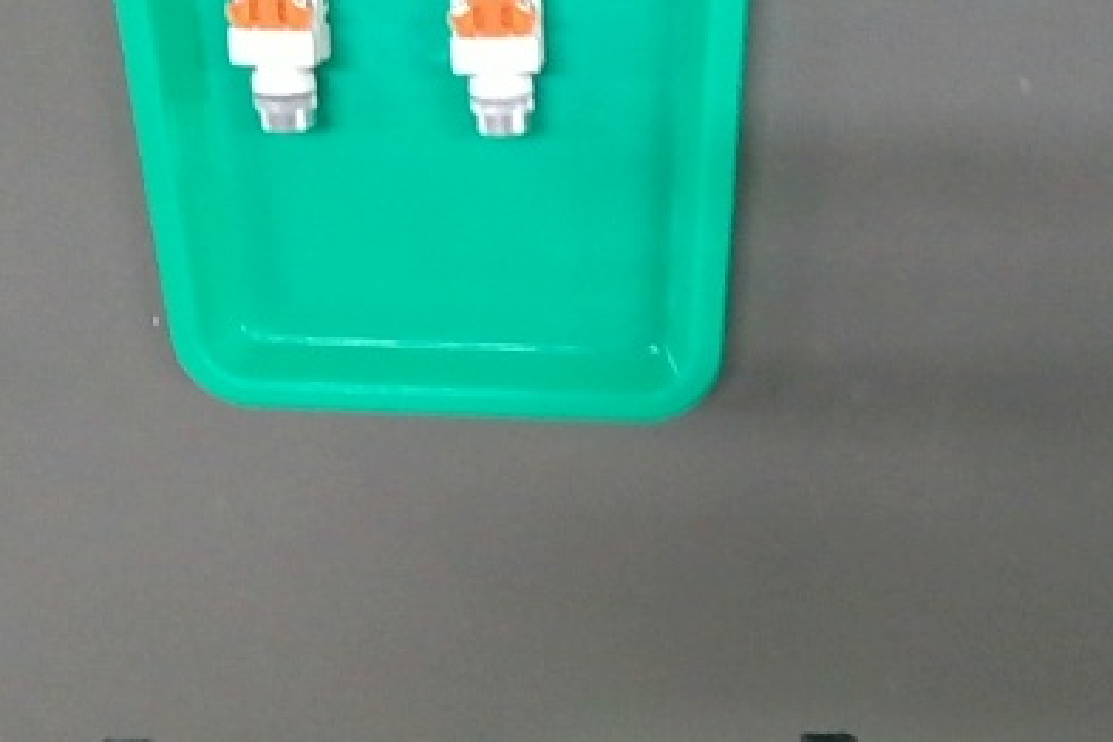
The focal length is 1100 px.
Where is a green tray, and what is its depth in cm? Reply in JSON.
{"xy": [378, 261], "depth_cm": 53.3}
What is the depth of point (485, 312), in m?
0.540
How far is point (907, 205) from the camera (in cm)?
49.9
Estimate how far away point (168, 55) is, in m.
0.475
